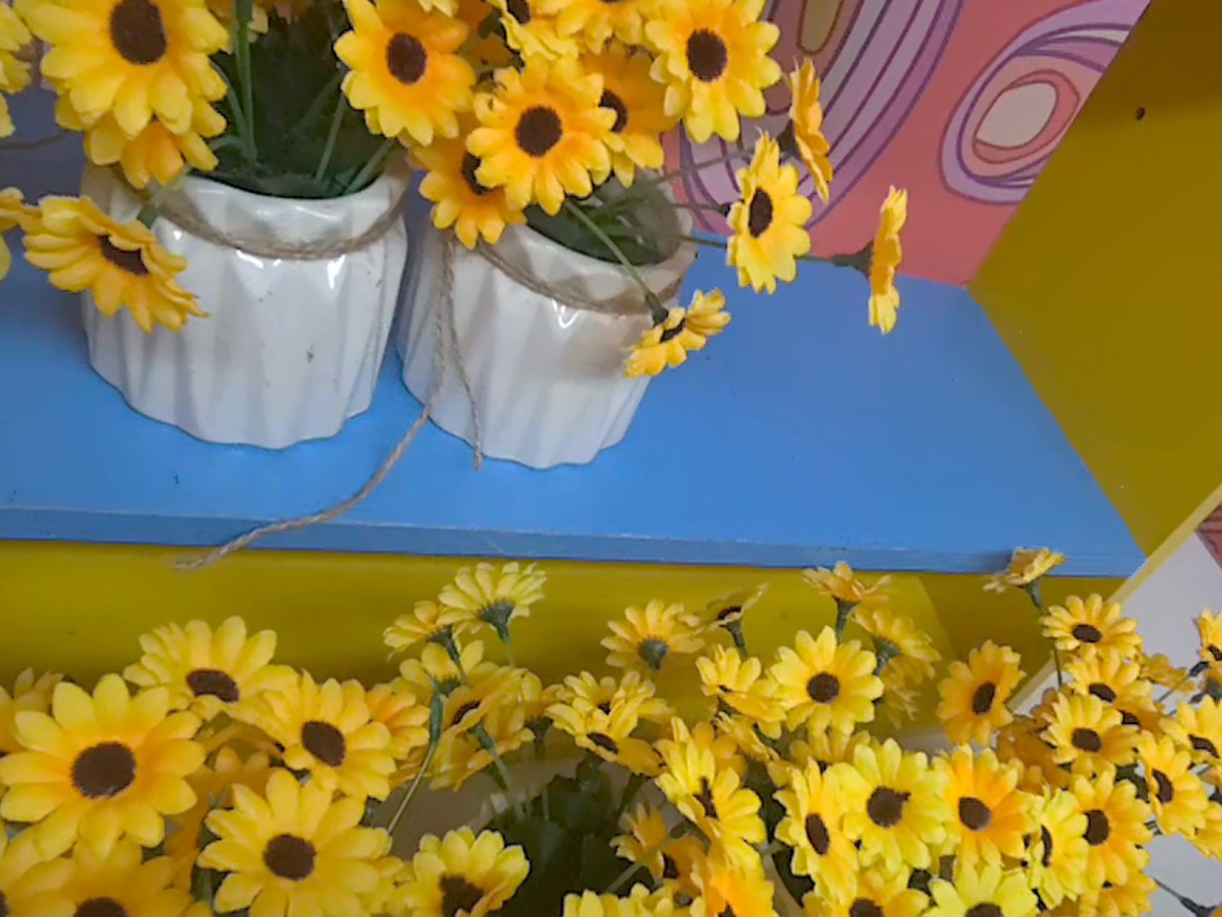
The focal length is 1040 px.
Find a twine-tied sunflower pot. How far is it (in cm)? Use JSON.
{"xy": [261, 372], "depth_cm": 30.0}
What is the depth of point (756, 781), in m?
0.337
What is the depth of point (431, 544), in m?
0.338
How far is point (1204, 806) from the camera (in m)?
0.384
